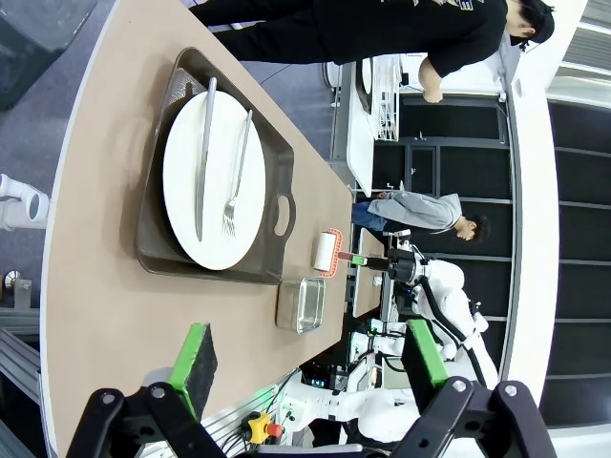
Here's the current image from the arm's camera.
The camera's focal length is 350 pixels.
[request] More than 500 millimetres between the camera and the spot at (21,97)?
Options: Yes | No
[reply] Yes
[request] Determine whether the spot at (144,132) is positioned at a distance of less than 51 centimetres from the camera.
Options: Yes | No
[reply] Yes
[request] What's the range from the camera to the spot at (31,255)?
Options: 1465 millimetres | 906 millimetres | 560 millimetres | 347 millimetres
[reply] 906 millimetres
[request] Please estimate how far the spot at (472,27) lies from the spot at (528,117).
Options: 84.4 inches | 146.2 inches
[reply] 146.2 inches
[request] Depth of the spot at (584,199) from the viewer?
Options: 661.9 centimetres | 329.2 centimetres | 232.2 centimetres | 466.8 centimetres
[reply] 329.2 centimetres
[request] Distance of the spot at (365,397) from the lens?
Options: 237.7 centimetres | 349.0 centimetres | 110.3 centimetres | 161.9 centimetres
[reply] 110.3 centimetres
